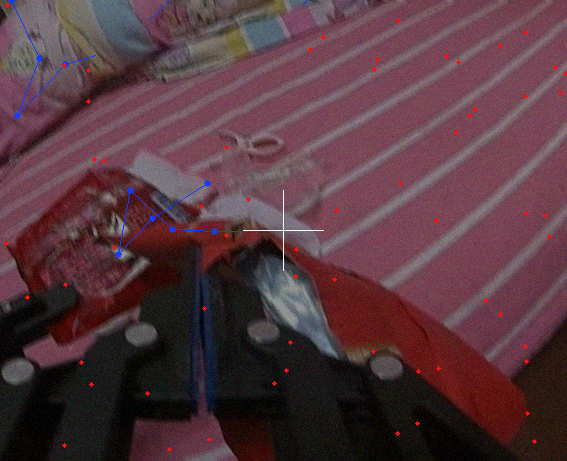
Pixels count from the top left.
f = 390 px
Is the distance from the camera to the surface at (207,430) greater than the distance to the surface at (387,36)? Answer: Nope.
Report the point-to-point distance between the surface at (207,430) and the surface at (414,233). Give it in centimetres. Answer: Approx. 26.5 cm.
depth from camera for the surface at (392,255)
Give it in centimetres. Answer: Approx. 36.5 cm.
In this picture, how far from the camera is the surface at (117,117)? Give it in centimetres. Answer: Approx. 60.7 cm.
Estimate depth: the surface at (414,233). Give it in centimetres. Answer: Approx. 37.2 cm.
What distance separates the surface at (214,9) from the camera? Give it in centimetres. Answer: Approx. 58.4 cm.
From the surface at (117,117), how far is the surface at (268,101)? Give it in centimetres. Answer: Approx. 27.7 cm.
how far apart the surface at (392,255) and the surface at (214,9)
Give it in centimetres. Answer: Approx. 50.6 cm.
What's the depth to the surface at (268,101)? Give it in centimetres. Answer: Approx. 53.6 cm.
